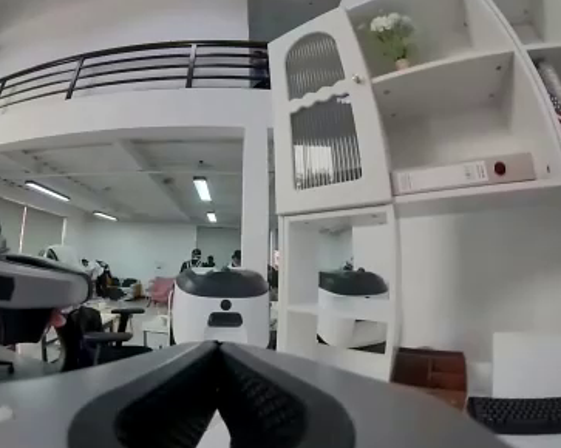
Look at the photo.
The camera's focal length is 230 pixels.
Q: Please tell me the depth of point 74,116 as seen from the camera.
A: 72.1 inches.
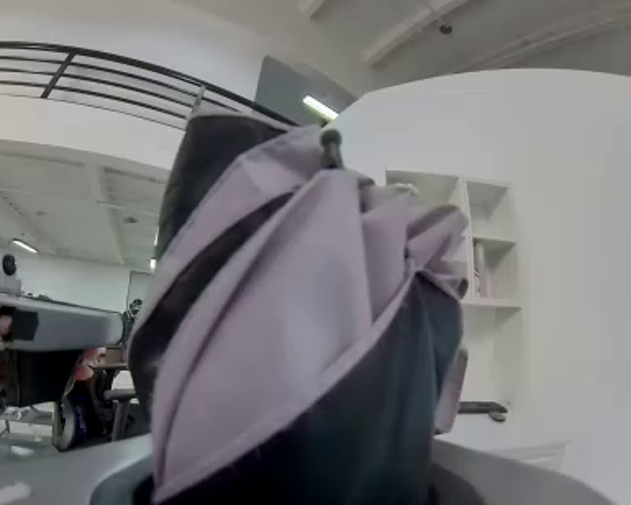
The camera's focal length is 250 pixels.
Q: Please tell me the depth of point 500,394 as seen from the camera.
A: 39.5 inches.
